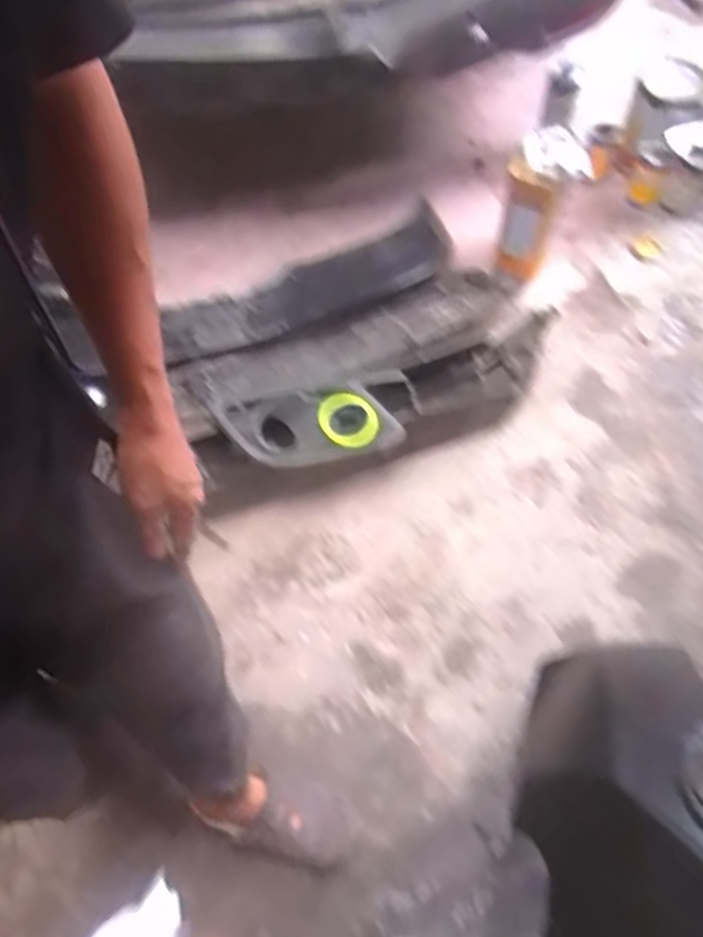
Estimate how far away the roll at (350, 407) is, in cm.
129.6
